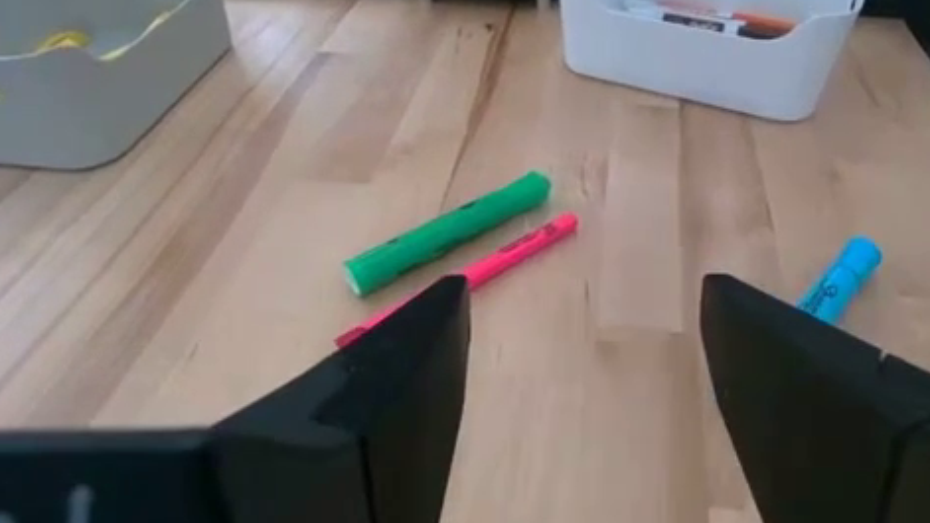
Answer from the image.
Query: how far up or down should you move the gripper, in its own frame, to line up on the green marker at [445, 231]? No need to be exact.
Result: It's 3 in down in the gripper's frame.
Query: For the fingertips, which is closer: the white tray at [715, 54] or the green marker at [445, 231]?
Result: The green marker sits closer.
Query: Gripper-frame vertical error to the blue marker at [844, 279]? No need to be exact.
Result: It's 3 in down in the gripper's frame.
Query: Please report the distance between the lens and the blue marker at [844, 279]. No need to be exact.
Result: 12 in from the camera.
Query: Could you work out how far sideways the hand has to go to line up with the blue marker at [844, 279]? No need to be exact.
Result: It's 5 in to the right.
